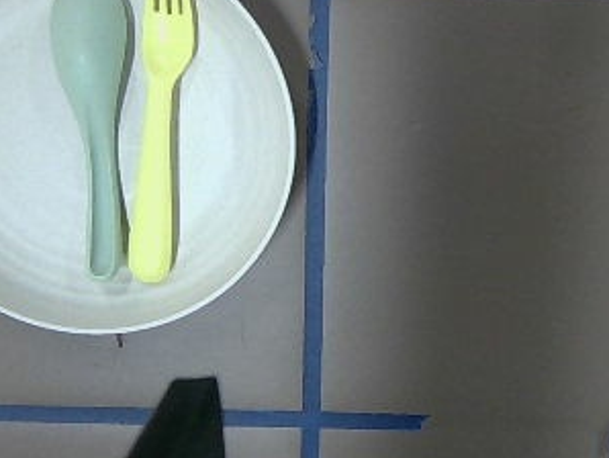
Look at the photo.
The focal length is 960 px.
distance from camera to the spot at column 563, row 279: 49.1 cm
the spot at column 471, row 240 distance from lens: 49.0 cm
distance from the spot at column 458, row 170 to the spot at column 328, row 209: 7.0 cm
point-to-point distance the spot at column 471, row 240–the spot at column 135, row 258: 16.8 cm
